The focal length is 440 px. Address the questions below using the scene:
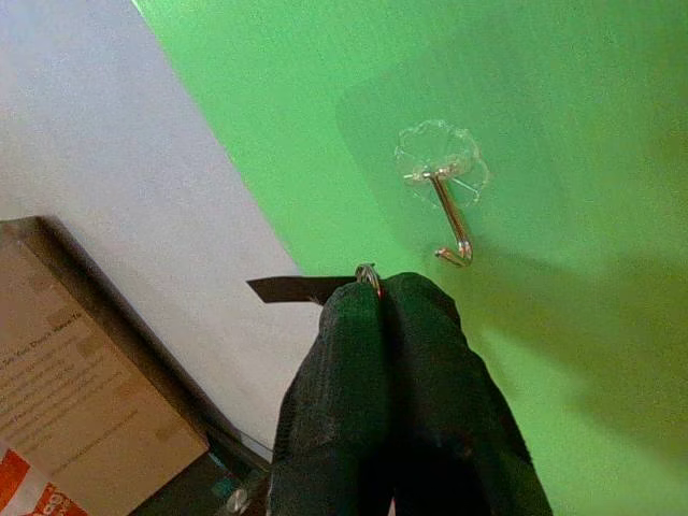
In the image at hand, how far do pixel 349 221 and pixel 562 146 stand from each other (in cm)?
7.2

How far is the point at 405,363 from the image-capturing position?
6.7 centimetres

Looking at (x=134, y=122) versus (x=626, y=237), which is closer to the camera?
(x=626, y=237)

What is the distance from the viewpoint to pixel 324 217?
15.2cm

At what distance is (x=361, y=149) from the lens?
11.8cm

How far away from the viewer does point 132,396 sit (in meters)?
0.58

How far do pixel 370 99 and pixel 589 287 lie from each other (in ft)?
0.22

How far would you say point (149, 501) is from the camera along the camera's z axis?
2.008 feet

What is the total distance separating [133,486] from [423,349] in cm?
67.9

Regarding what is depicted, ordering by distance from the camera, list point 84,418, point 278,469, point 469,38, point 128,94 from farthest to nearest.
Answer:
point 84,418, point 128,94, point 469,38, point 278,469

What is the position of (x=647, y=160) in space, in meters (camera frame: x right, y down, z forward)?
(0.053, -0.016, 0.076)

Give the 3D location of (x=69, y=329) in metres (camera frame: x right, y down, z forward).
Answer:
(-0.342, 0.095, 0.539)

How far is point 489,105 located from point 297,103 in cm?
5.7

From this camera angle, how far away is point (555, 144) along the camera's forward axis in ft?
0.28

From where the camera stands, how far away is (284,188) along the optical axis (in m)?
0.16

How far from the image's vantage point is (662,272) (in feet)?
0.28

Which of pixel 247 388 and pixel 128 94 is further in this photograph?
pixel 247 388
